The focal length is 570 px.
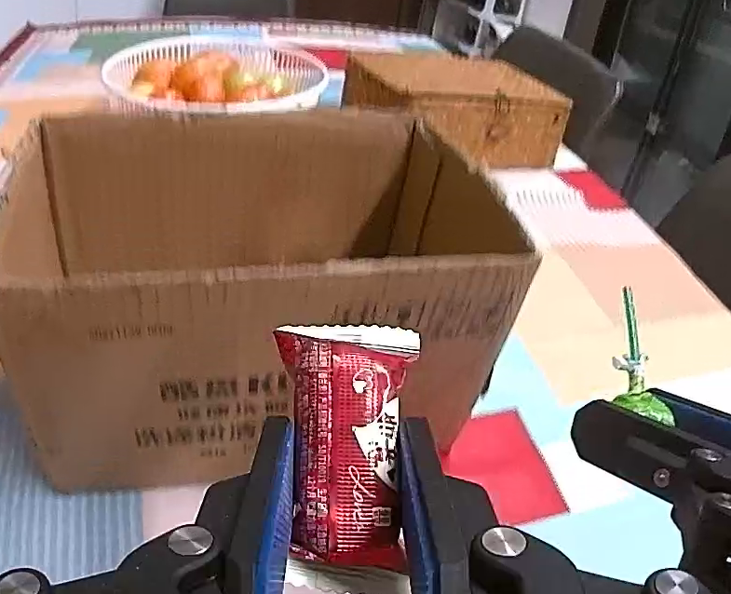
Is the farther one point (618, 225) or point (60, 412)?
point (618, 225)

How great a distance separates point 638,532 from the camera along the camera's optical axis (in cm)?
30.6

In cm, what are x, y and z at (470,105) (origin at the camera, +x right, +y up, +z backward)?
(11.5, 20.6, -58.8)

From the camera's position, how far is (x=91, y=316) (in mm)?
189

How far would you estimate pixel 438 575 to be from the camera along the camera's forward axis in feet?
0.243

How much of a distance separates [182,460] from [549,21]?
2146 millimetres

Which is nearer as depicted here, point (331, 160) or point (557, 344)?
point (331, 160)

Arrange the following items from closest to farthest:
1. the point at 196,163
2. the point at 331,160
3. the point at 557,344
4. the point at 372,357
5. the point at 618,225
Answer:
the point at 372,357 < the point at 196,163 < the point at 331,160 < the point at 557,344 < the point at 618,225

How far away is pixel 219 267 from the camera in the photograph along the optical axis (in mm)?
368

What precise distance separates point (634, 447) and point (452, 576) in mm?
91

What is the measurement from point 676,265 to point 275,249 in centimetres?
44.3

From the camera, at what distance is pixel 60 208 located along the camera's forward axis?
303 millimetres

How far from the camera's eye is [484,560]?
76mm

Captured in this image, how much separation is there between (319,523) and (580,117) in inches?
32.68

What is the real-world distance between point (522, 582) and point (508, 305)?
18.9 centimetres

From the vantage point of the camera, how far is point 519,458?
341 millimetres

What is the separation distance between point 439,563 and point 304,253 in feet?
1.038

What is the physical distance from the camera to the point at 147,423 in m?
0.238

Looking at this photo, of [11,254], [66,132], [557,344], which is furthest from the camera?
[557,344]

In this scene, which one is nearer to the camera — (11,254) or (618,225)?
(11,254)

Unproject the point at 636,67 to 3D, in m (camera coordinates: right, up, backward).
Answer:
(0.931, 0.777, -1.688)

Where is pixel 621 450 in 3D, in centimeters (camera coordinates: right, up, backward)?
(7.2, -4.3, -14.5)

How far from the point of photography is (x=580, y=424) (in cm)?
16.0
